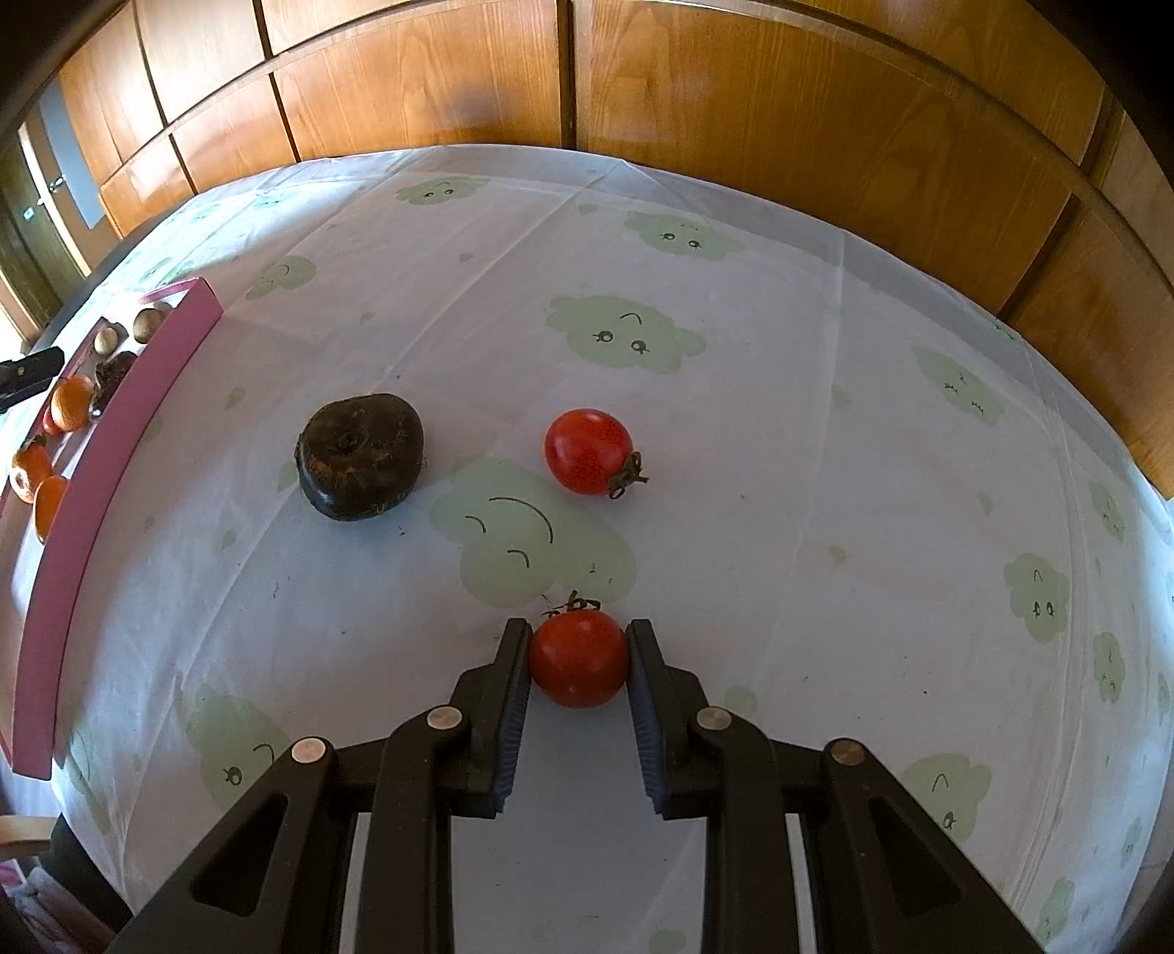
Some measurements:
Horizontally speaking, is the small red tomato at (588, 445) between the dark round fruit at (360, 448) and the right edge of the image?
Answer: yes
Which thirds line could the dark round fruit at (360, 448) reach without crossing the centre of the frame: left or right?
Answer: left
